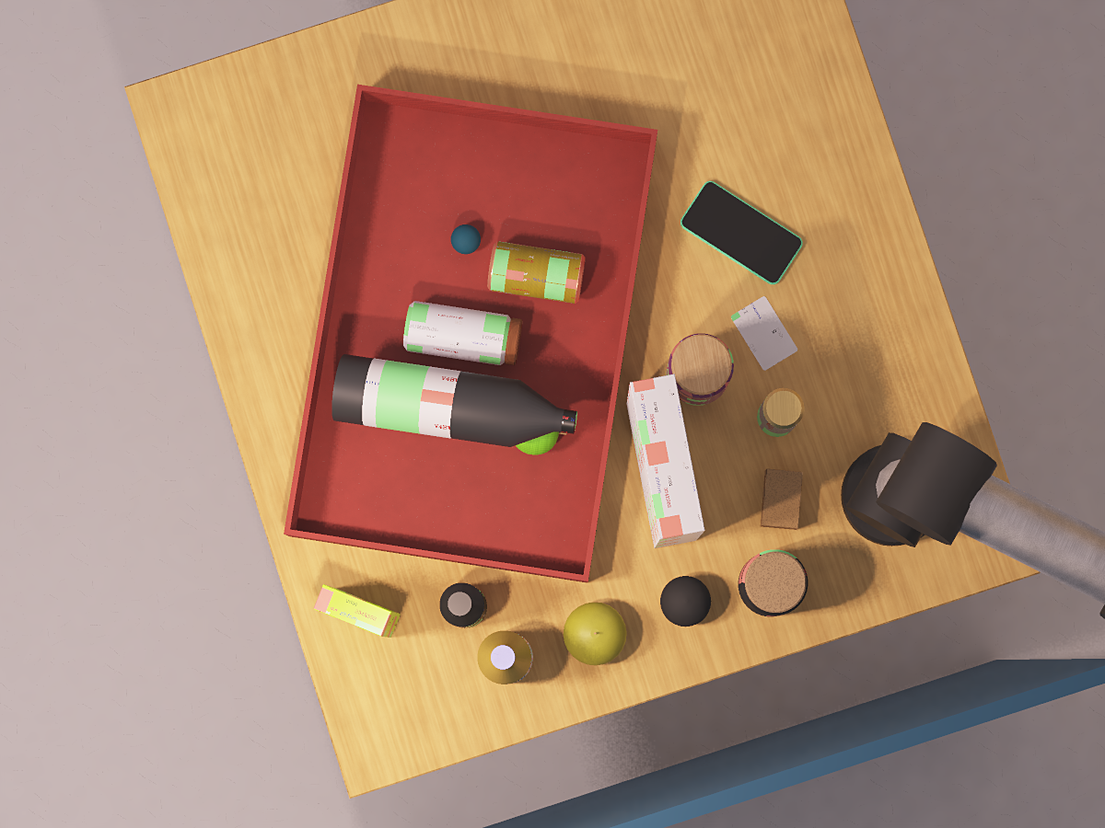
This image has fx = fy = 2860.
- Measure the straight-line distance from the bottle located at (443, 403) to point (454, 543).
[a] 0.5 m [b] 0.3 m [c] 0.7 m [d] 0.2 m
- d
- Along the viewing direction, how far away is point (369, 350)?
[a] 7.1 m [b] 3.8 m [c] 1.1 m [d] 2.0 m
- b
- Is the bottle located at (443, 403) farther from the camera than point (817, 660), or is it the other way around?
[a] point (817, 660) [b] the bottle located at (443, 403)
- a
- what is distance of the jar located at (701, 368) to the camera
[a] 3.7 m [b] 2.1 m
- a
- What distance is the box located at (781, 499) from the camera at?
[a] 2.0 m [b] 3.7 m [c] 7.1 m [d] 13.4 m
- b
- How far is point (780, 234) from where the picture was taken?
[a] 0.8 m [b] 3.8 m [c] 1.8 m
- b
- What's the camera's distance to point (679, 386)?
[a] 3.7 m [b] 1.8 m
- a
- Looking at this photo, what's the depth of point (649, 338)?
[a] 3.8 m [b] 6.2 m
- a
